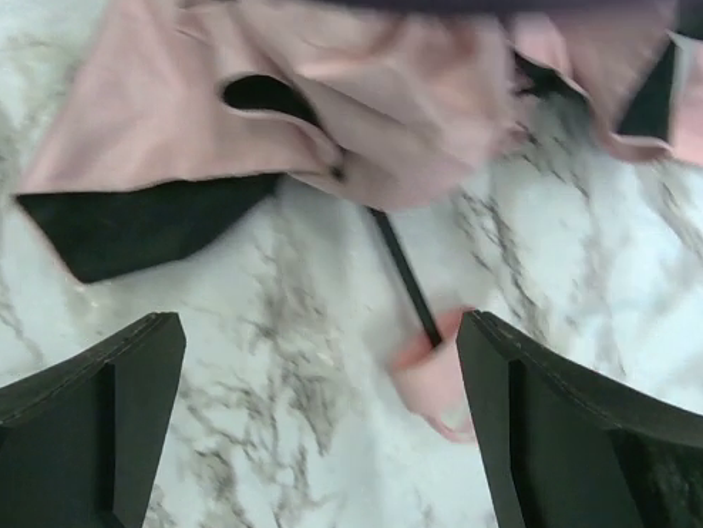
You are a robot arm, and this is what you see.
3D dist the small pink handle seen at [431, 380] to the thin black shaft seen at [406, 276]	5.3 centimetres
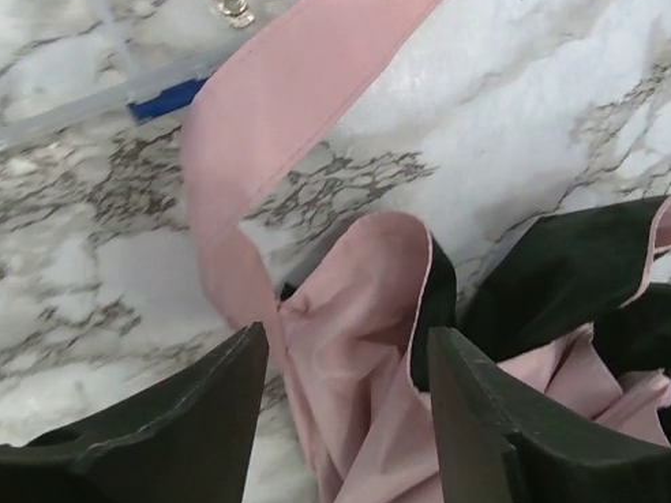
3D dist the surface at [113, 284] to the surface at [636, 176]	23.8 centimetres
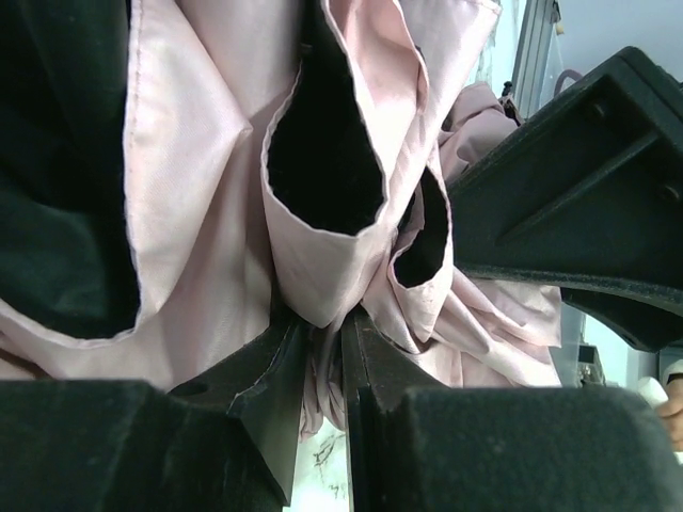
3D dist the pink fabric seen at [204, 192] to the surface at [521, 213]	9.7 centimetres
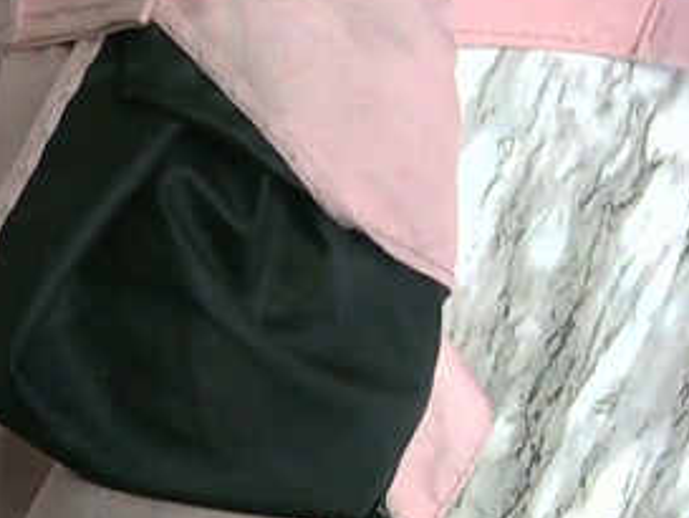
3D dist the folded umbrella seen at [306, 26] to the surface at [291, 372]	3.2 centimetres
